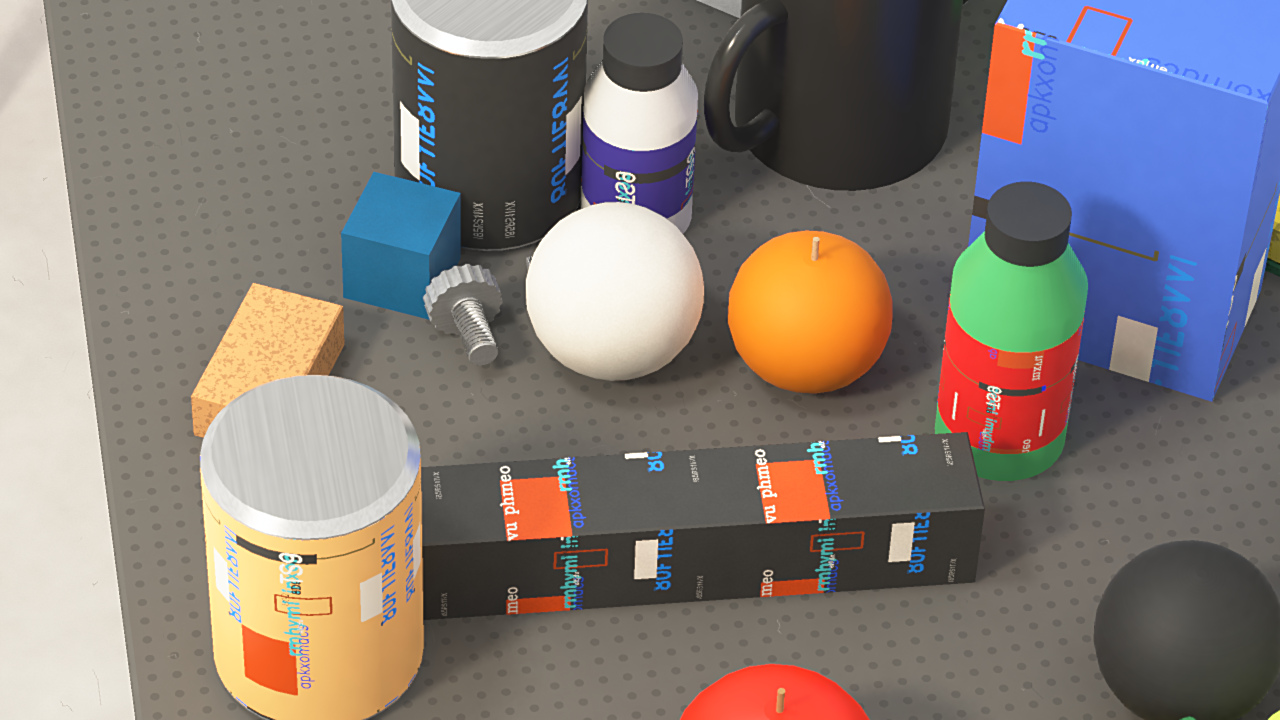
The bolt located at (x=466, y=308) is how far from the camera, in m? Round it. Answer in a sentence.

The camera sees the bolt located at (x=466, y=308) at a depth of 1.6 m.

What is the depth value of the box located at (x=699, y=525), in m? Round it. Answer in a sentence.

The box located at (x=699, y=525) appears at a camera distance of 1.5 m.

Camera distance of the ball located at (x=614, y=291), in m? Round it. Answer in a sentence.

In camera coordinates, the ball located at (x=614, y=291) has a depth of 1.5 m.

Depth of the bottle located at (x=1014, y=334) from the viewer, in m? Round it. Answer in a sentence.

The estimated depth of the bottle located at (x=1014, y=334) from the camera is 1.5 m.

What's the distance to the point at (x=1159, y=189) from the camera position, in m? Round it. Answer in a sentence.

The z-distance from the camera to the point at (x=1159, y=189) is 1.5 m.

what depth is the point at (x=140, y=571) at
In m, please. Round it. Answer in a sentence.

Looking through the camera, the point at (x=140, y=571) is about 1.5 m away.

